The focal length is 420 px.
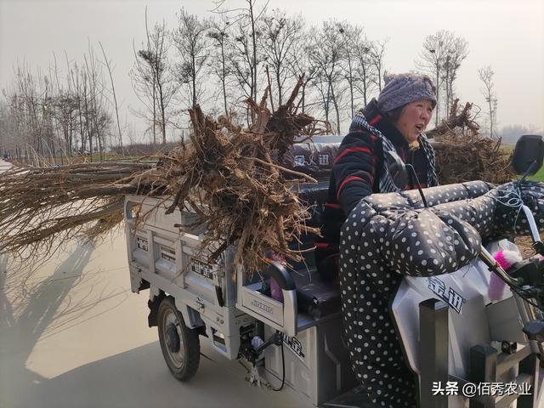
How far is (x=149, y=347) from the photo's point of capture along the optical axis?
12.4 feet

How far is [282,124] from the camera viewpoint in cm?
266

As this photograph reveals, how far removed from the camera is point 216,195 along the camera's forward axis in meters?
2.07

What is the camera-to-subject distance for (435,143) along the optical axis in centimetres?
486

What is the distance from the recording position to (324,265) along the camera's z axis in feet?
7.82

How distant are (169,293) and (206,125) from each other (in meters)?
1.44

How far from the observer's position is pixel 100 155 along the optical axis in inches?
181

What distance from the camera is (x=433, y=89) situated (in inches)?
94.7

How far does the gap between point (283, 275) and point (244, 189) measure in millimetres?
444

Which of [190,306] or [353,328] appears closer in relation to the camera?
[353,328]

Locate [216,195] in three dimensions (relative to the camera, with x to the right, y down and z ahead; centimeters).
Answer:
(-27, -4, 207)

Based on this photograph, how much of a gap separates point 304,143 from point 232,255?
1.26 metres

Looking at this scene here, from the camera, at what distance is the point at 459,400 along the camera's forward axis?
5.02 ft

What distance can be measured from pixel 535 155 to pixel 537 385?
99 cm

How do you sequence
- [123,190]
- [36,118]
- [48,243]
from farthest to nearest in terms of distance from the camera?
[36,118] > [48,243] > [123,190]

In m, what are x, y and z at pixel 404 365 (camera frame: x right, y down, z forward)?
(0.53, 0.64, 1.68)

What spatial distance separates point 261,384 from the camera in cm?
244

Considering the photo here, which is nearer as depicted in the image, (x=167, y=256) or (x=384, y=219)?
(x=384, y=219)

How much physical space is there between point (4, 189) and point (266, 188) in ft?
8.62

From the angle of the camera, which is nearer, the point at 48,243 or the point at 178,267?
the point at 178,267

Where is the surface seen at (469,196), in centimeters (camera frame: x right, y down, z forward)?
(90, -3, 192)

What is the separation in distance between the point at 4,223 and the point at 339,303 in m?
2.93

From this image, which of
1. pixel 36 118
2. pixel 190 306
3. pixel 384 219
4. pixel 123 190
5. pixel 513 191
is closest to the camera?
pixel 384 219
